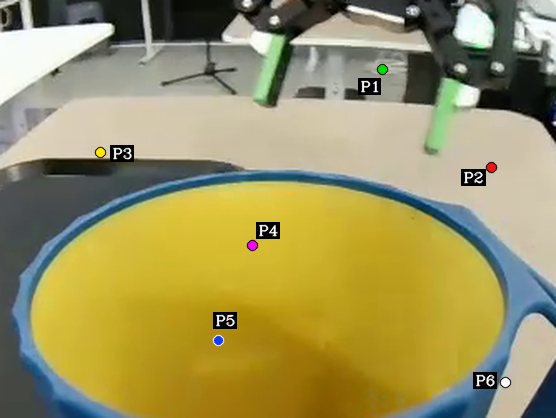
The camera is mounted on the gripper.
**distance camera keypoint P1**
348.3 centimetres

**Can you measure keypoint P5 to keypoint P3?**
50.5 centimetres

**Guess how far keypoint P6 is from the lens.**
31.3 centimetres

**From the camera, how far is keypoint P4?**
12.8 centimetres

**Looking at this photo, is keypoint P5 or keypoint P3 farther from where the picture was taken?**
keypoint P3

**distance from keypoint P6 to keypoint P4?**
24.5 centimetres

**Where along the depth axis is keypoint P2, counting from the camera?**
56.5 centimetres

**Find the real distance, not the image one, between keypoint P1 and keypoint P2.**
305.1 centimetres

